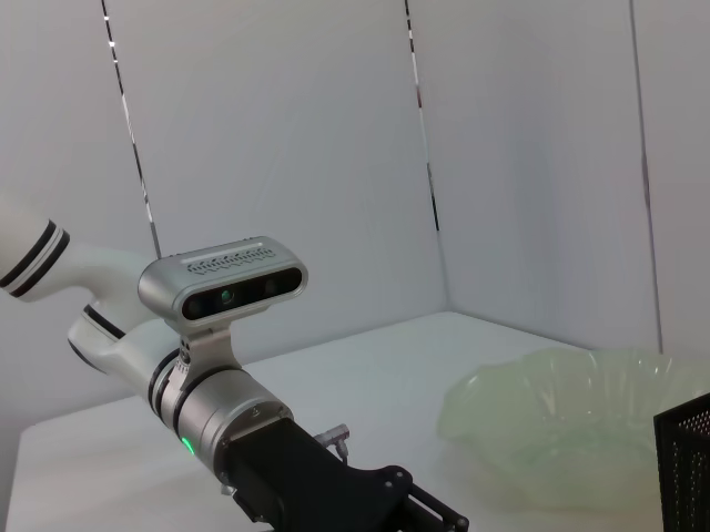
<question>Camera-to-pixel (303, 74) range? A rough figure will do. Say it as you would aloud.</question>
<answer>Nine hundred seventeen millimetres</answer>
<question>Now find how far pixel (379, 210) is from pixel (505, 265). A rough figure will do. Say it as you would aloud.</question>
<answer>Two hundred six millimetres</answer>
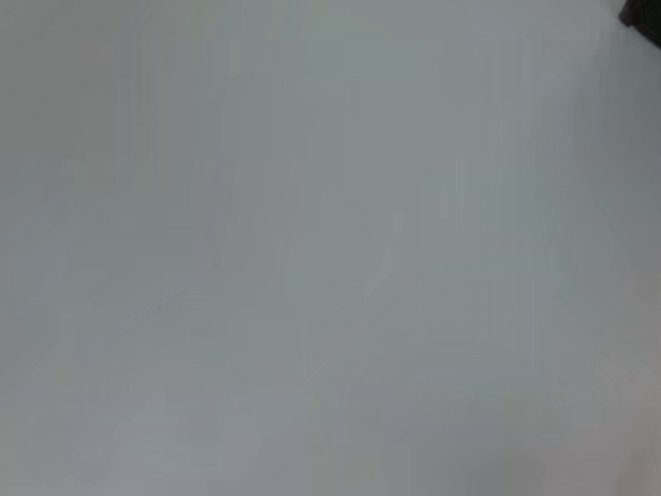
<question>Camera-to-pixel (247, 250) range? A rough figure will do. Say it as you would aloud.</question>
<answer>Two hundred twelve millimetres</answer>
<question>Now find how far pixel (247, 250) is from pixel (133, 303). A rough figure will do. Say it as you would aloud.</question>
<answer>Twenty-four millimetres</answer>
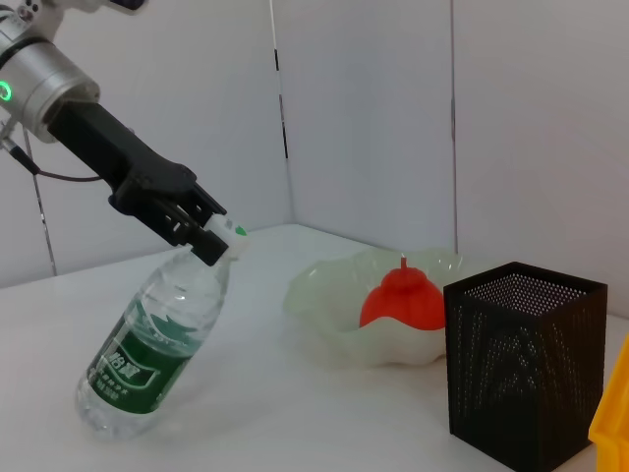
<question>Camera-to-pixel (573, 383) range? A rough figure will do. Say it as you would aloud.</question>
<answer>Three hundred sixty-nine millimetres</answer>
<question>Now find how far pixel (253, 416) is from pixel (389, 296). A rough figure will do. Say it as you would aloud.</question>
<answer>One hundred fifty-nine millimetres</answer>
